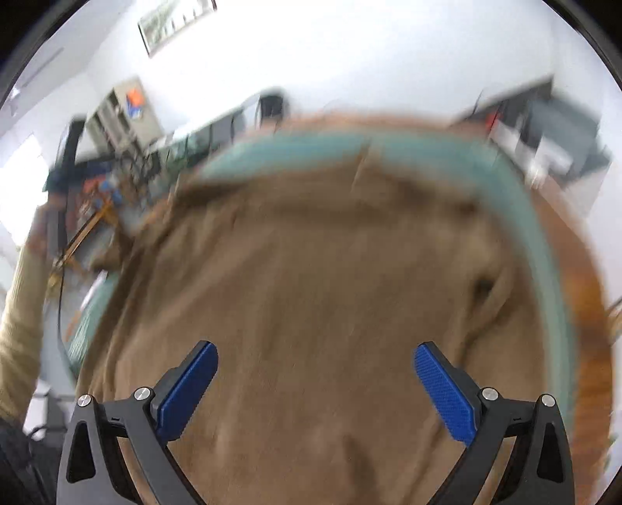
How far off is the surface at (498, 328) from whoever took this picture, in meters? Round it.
0.17
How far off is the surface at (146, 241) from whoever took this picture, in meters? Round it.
0.35
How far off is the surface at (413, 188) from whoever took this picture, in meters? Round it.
0.28
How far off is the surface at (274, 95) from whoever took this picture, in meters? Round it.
1.65
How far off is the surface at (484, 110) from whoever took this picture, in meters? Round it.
1.13
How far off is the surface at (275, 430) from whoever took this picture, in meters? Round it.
0.16
